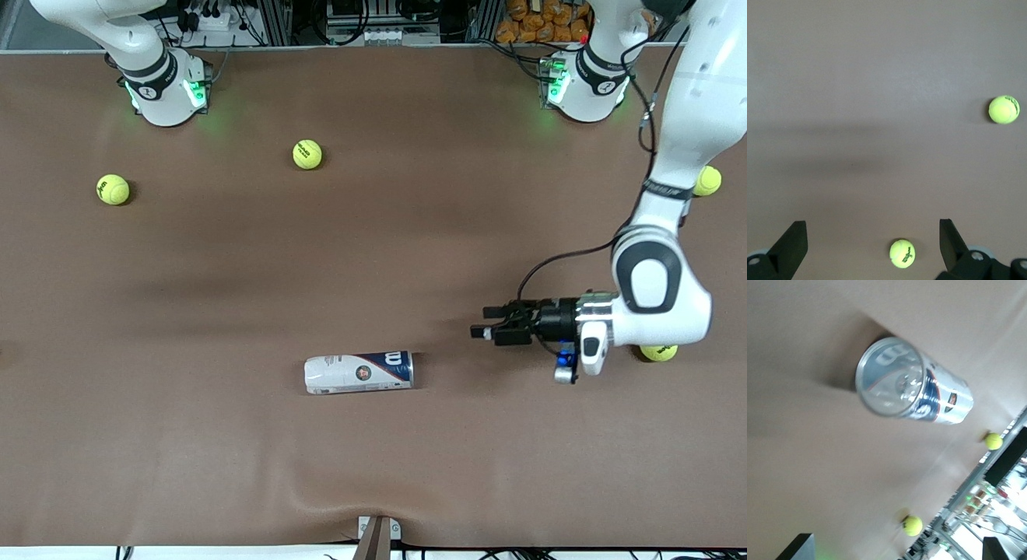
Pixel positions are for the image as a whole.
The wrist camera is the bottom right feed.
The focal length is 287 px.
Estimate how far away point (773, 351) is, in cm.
21.2
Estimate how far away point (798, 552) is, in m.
0.130
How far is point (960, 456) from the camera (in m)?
1.010
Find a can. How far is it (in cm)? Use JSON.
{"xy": [914, 385], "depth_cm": 29.3}
